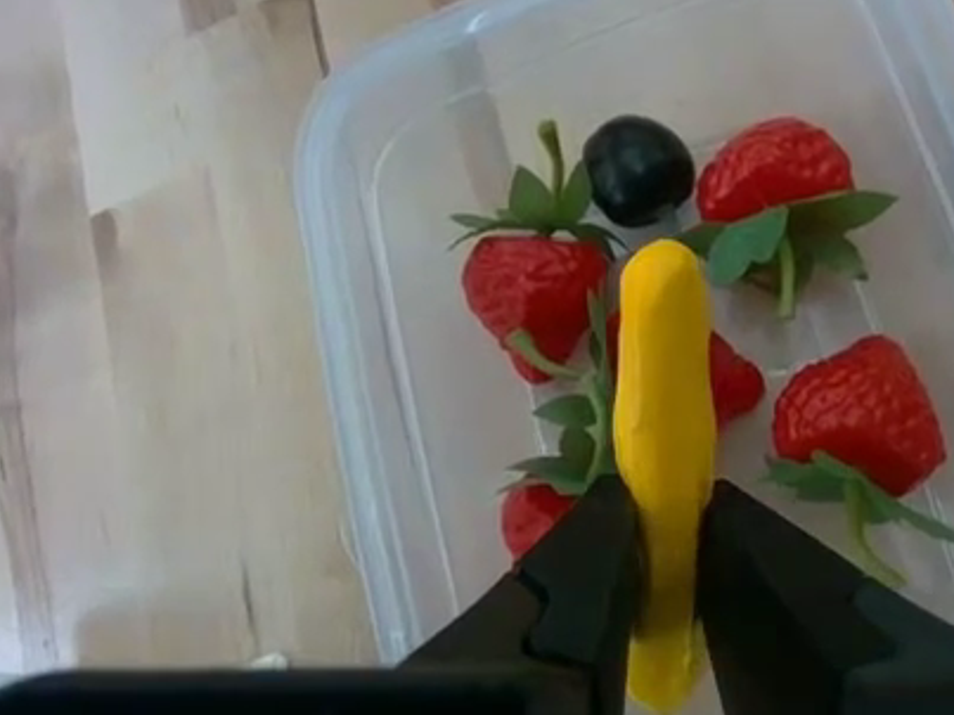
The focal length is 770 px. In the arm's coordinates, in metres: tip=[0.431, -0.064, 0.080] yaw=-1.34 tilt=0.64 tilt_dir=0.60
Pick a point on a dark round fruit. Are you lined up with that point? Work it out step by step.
Dark round fruit: pixel (637, 157)
Spot straight below the gripper: (665, 510)
Offset right in the picture ≈ -0.016 m
Offset up in the picture ≈ 0.093 m
Picture right, in the arm's axes = (cos(yaw), sin(yaw)) = (cos(-1.34), sin(-1.34)) = (0.229, -0.973)
Picture up, in the arm's axes = (-sin(yaw), cos(yaw)) = (0.973, 0.229)
Move = offset right × picture right + offset up × picture up = -0.016 × (0.229, -0.973) + 0.093 × (0.973, 0.229) = (0.087, 0.037) m
Goal = tip + move = (0.431, -0.064) + (0.087, 0.037) = (0.518, -0.027) m
Length of the move = √(0.087² + 0.037²) = 0.095 m
Lined up (within 0.02 m)? 0.095 ≥ 0.02, so no
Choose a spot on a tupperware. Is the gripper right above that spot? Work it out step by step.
Tupperware: pixel (711, 36)
Spot straight below the gripper: (665, 510)
Offset right in the picture ≈ 0.001 m
Offset up in the picture ≈ 0.151 m
Picture right, in the arm's axes = (cos(yaw), sin(yaw)) = (cos(-1.34), sin(-1.34)) = (0.229, -0.973)
Picture up, in the arm's axes = (-sin(yaw), cos(yaw)) = (0.973, 0.229)
Move = offset right × picture right + offset up × picture up = 0.001 × (0.229, -0.973) + 0.151 × (0.973, 0.229) = (0.147, 0.034) m
Goal = tip + move = (0.431, -0.064) + (0.147, 0.034) = (0.578, -0.030) m
Length of the move = √(0.147² + 0.034²) = 0.151 m
Lined up (within 0.02 m)? 0.151 ≥ 0.02, so no
